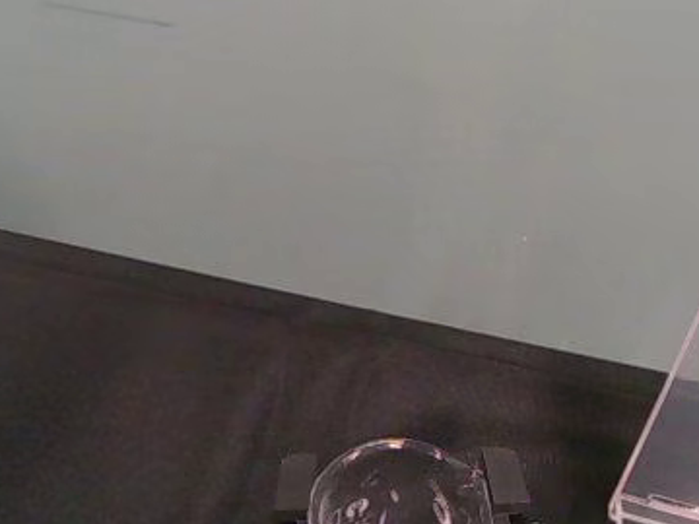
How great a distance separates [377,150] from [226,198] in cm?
16.1

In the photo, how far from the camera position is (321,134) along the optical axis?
2.253 feet

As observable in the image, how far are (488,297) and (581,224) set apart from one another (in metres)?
0.125

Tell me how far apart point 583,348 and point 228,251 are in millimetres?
375

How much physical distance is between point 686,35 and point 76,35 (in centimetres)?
51.1

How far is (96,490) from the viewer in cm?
29.1

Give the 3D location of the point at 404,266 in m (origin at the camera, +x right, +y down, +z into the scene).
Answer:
(0.055, 0.004, 0.760)

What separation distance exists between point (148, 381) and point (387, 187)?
0.421m

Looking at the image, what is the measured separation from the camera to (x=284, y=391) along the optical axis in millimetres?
308

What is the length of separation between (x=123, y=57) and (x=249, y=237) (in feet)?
0.687

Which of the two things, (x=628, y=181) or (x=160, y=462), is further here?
(x=628, y=181)

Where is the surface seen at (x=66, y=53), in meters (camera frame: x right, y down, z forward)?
(-0.254, -0.188, 0.682)

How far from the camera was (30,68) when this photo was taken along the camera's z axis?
0.697 meters

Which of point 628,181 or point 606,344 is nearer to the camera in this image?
point 628,181

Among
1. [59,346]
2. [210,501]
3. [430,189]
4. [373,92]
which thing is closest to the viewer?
[210,501]

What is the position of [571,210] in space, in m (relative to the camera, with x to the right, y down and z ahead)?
(0.201, -0.047, 0.686)

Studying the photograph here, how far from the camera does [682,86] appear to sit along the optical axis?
1.960 feet

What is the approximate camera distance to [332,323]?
327 millimetres

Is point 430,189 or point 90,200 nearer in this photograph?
point 430,189

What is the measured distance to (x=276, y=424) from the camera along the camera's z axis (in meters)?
0.298

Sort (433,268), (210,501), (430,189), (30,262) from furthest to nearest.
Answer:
(433,268), (430,189), (30,262), (210,501)

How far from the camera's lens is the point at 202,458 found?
11.68 inches

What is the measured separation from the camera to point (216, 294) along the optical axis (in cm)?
34.0
